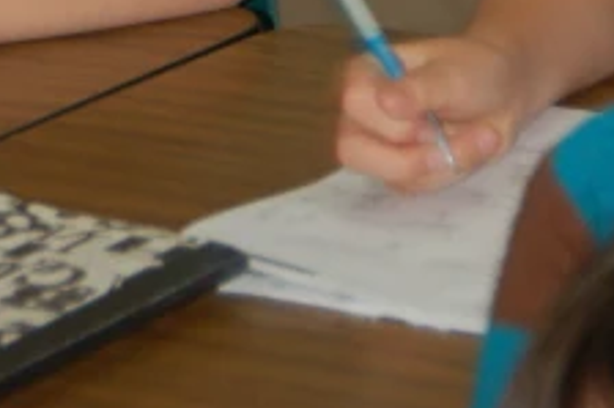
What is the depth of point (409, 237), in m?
2.598
